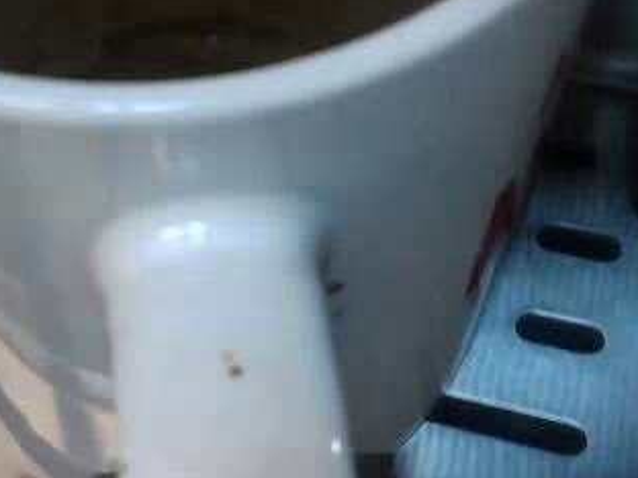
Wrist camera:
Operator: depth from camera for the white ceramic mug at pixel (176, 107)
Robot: approximately 8.4 cm
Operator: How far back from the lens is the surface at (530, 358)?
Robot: approximately 18.0 cm
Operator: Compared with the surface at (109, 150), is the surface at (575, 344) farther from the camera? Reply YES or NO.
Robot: YES
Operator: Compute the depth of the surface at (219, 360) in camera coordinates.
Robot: approximately 8.6 cm
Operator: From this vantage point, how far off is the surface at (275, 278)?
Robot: approximately 9.0 cm
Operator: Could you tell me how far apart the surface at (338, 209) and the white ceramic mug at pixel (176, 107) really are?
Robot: approximately 1.9 cm
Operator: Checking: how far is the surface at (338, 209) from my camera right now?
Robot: approximately 9.8 cm
